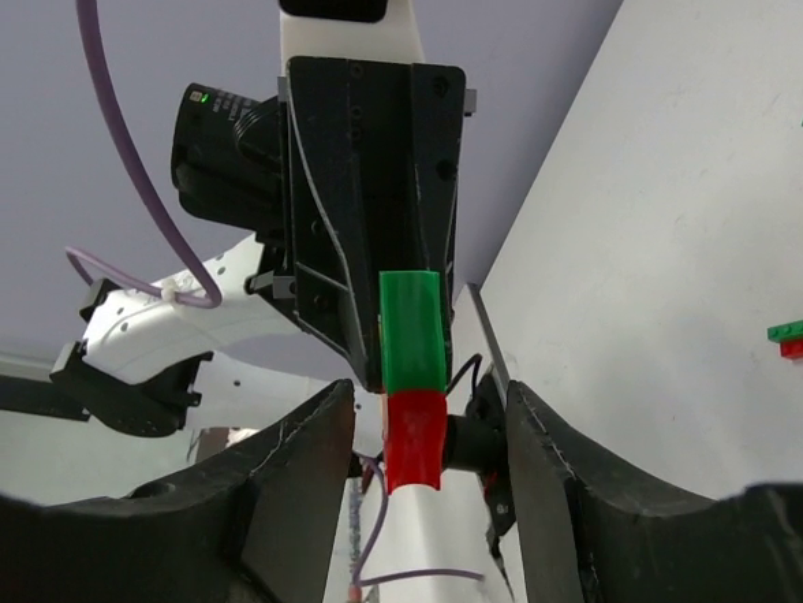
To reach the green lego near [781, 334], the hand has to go right.
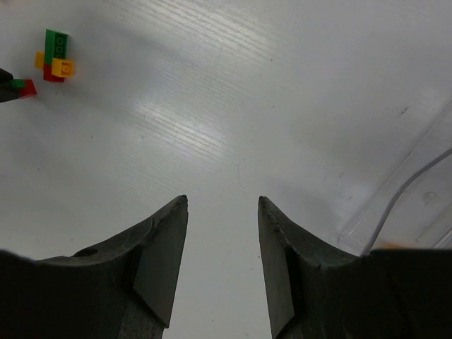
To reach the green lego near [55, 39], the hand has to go left.
